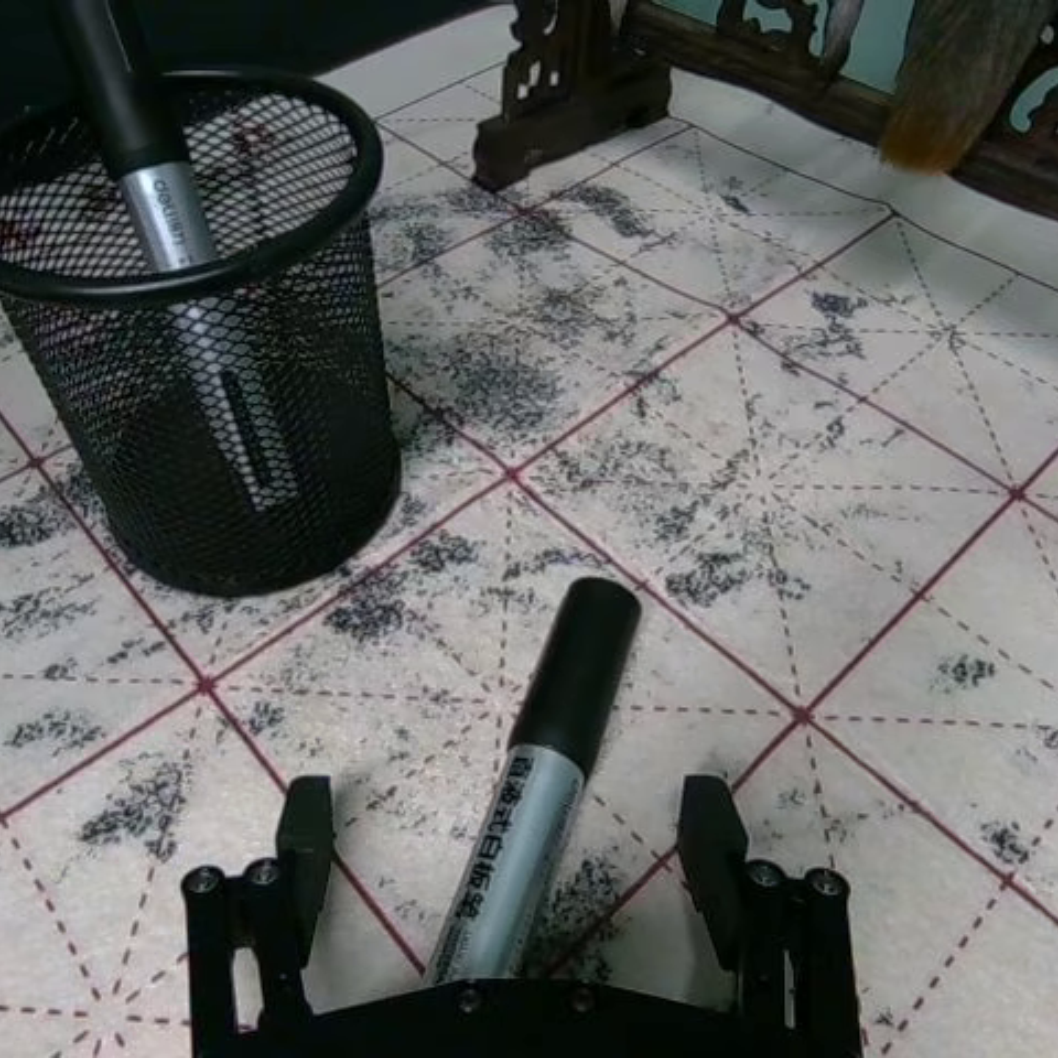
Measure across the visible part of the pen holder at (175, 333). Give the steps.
Physical span ≈ 7.5 cm
Edges: (22, 344), (379, 325)
Span in pixels = sqrt((379 - 22)^2 + (344 - 325)^2) = 358 px
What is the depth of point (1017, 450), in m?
0.25
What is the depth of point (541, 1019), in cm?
10.5
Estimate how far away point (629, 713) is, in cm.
20.2
